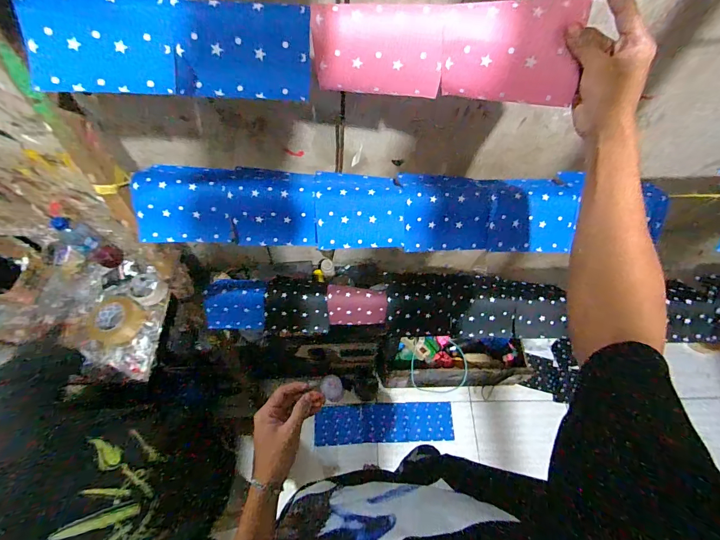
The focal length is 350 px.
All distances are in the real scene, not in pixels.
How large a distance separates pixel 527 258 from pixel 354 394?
893 millimetres

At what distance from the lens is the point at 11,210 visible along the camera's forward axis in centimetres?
95.2

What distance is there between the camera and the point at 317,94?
0.649 metres

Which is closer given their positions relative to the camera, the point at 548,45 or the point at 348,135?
the point at 548,45

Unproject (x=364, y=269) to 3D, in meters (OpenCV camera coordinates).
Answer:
(0.016, -0.003, 1.227)

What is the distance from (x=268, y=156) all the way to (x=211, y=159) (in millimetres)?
128

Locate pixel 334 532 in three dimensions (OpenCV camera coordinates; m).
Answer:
(-0.023, 0.242, 0.323)

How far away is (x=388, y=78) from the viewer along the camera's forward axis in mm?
431

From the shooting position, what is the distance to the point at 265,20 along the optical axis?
15.16 inches

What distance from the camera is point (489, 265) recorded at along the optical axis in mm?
1248

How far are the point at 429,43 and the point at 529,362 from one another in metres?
1.386

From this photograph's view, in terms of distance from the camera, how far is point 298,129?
71.9cm

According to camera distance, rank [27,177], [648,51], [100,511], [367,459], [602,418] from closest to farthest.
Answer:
[602,418] < [648,51] < [100,511] < [27,177] < [367,459]

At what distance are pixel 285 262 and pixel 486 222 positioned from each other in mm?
751

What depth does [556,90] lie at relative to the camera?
40.4cm

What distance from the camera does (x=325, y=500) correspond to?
0.413 m

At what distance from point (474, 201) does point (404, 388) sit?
1.126m

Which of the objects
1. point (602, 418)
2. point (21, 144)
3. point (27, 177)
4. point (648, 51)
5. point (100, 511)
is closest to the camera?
point (602, 418)

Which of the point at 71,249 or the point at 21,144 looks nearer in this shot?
the point at 21,144

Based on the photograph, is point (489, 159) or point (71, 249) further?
point (71, 249)

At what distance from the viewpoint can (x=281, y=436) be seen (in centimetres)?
46.5

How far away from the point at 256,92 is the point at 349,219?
250 mm

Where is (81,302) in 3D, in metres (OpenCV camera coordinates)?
(-0.860, 0.101, 1.082)
